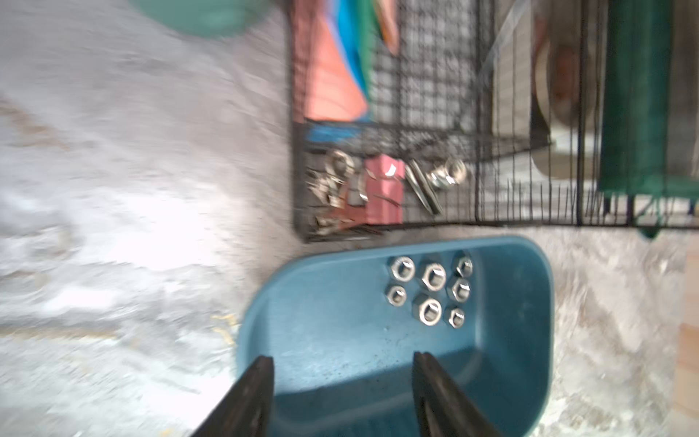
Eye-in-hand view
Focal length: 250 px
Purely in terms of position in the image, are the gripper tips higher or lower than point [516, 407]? The gripper tips are higher in the image.
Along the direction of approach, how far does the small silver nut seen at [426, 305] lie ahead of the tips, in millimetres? Something like 105 mm.
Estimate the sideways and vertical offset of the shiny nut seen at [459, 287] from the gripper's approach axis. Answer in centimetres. Aligning the claw with the shiny nut seen at [459, 287] in the gripper frame takes 11.7 cm right and 7.6 cm down.
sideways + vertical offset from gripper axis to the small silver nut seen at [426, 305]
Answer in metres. The in-plane displacement from the gripper axis to the small silver nut seen at [426, 305] amounts to 0.076 m right and 0.076 m down.
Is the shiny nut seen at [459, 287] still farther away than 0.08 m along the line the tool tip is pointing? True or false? true
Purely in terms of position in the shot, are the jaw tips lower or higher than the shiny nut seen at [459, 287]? The jaw tips are lower in the shot.
